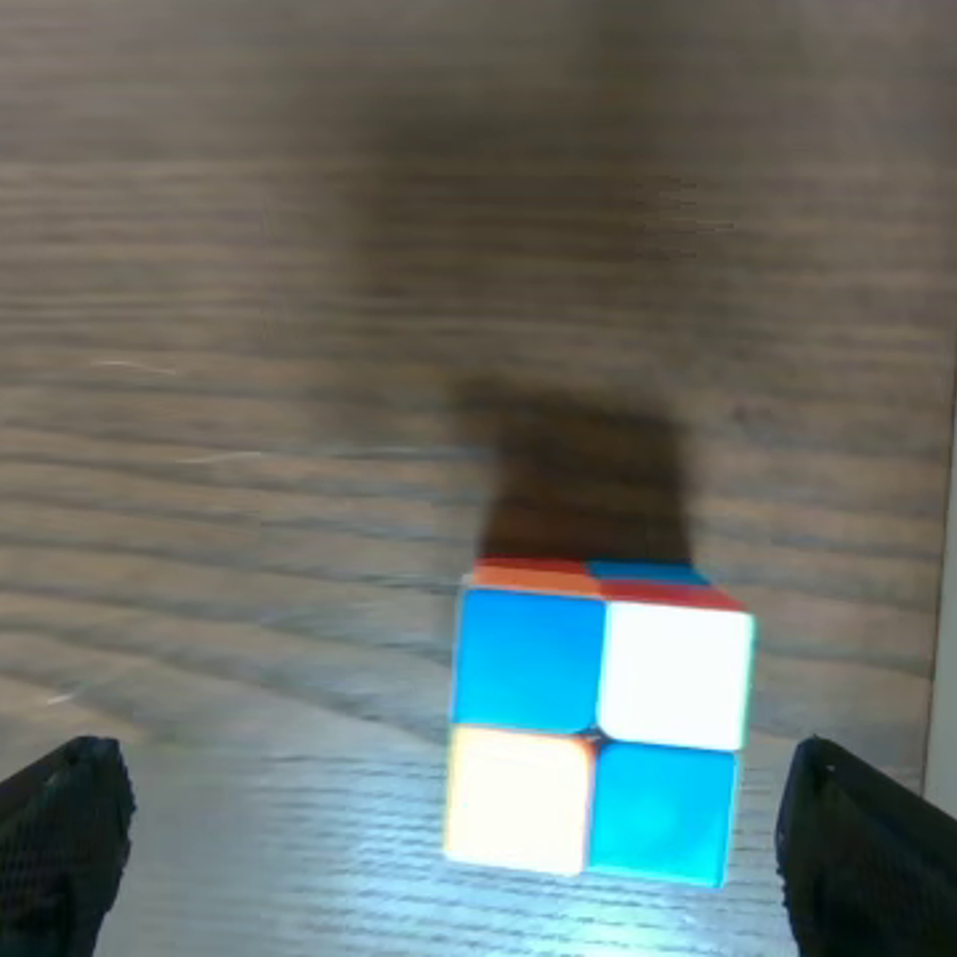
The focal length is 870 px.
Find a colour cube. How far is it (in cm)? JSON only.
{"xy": [604, 649], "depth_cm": 14.9}
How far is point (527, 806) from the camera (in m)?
0.151
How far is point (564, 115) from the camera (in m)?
0.199
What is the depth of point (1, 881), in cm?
7.4
